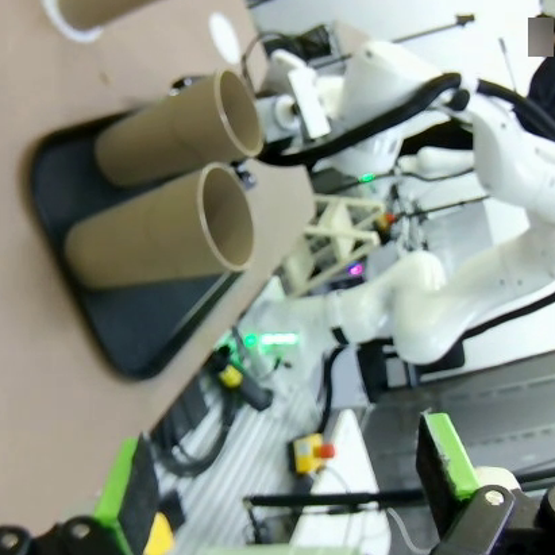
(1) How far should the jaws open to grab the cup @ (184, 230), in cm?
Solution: 7.3
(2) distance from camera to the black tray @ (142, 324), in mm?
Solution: 508
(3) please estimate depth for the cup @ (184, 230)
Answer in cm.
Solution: 35.5
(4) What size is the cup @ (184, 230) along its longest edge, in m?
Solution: 0.167
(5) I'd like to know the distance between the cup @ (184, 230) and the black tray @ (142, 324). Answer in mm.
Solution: 189
